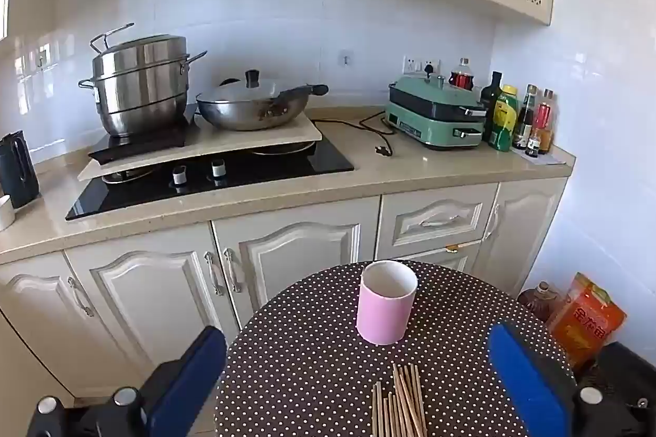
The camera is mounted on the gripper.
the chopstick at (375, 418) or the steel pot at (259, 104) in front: chopstick
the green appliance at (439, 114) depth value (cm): 87.5
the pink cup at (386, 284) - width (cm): 7.5
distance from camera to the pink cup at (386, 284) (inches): 19.2
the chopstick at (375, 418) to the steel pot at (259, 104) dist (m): 0.674
